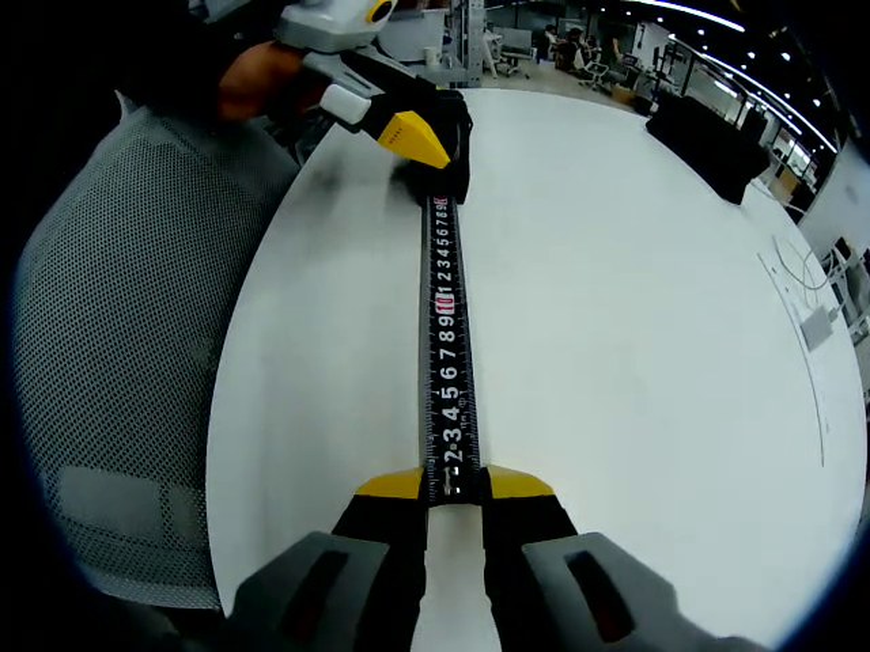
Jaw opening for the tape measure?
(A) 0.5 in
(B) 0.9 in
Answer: (B)
